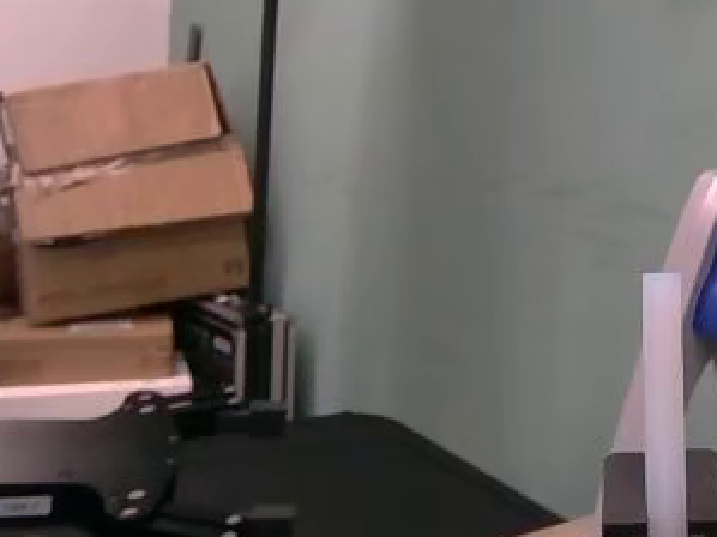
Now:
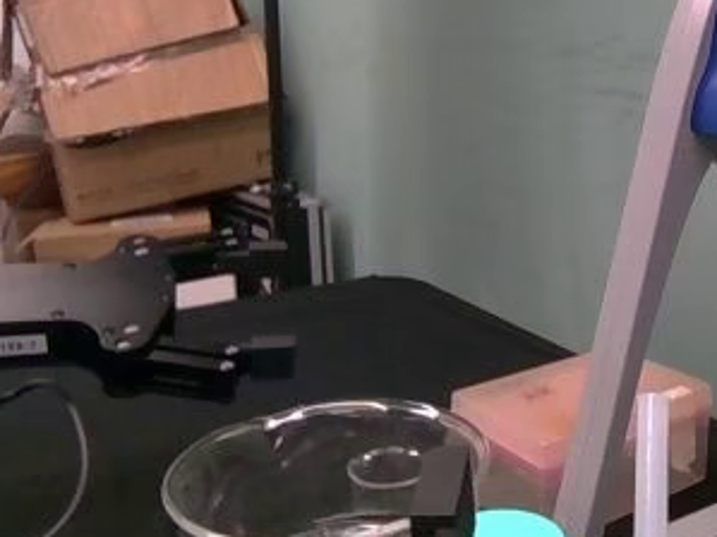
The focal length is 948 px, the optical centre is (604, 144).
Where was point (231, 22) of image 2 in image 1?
[214, 132]
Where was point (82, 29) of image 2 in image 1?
[64, 130]
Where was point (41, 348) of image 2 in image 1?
[44, 510]
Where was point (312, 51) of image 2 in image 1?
[293, 165]
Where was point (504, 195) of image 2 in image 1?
[477, 328]
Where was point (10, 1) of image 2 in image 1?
out of view
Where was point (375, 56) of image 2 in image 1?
[356, 177]
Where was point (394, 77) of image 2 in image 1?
[374, 200]
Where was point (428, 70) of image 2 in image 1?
[409, 197]
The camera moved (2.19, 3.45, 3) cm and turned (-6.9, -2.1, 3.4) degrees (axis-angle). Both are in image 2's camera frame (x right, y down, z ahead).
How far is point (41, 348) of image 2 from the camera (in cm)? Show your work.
Same point in image 1: (44, 510)
Lens distortion: small
With the camera's turn undone = (44, 510) rotated by (6.9, 2.1, -3.4) degrees = (128, 408)
Shift in x = 128 − 41 = 87 px
Pixels from centre = 128 − 604 = -476 px
Depth = (focal length × move right − pixels from centre × move ahead) ÷ shift = (948 × 2.19 − (-476) × 3) ÷ 87 = (2076.12 − (-1428)) ÷ 87 = 3504.12 ÷ 87 = 40.3 cm
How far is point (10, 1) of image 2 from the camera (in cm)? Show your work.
Same point in image 1: out of view, so can't triangulate
Estimated depth ≈ 170.9 cm
